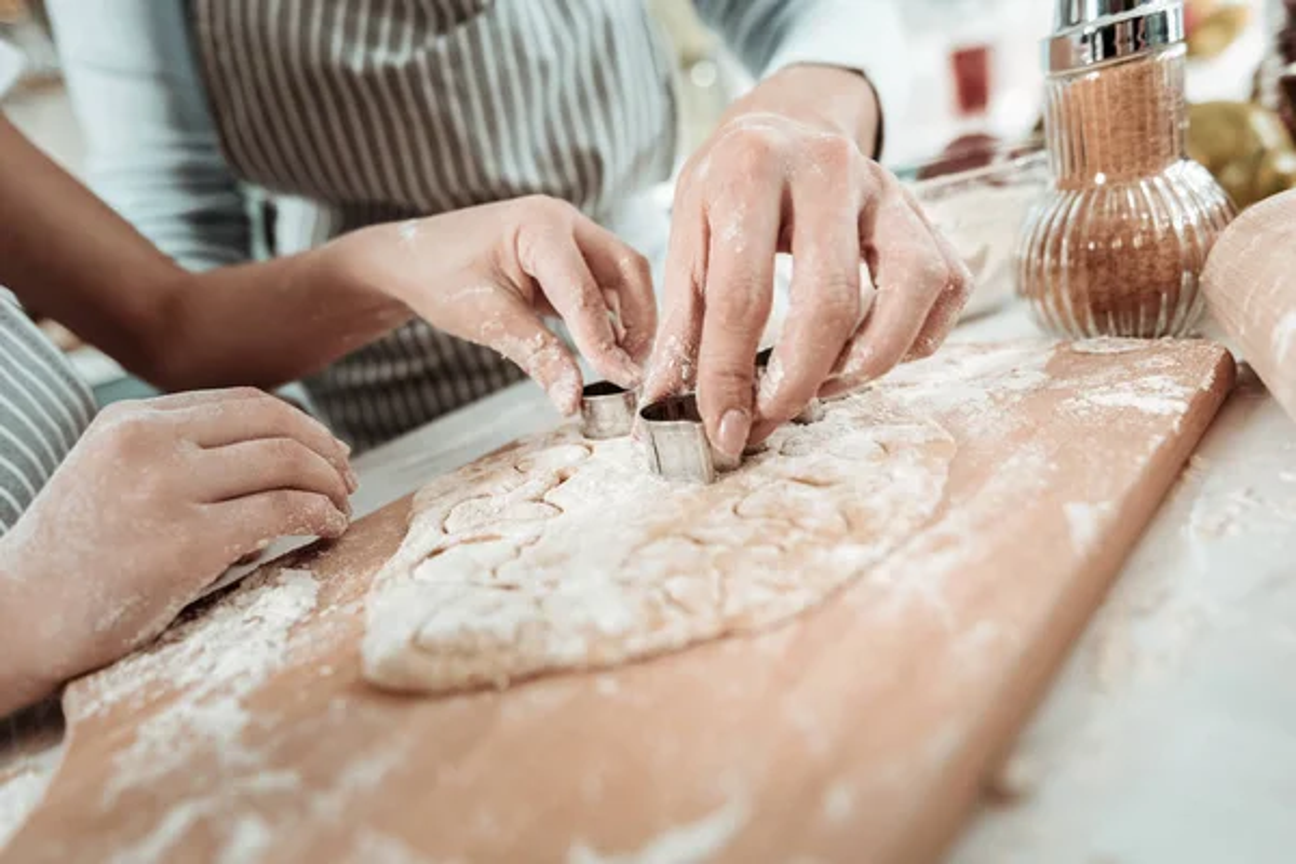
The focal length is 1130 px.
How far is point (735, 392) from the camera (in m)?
0.480
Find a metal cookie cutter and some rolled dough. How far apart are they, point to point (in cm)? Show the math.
Metal cookie cutter: at (677, 439), depth ≈ 51.7 cm
Rolled dough: at (640, 547), depth ≈ 46.4 cm
Difference in the image plane ≈ 4.7 cm
Depth difference = 51.7 - 46.4 = 5.3 cm
Distance = sqrt(difference in the image plane^2 + depth difference^2) = sqrt(4.7^2 + 5.3^2) = 7.1 cm
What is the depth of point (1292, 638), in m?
0.366
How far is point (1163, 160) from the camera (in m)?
0.591
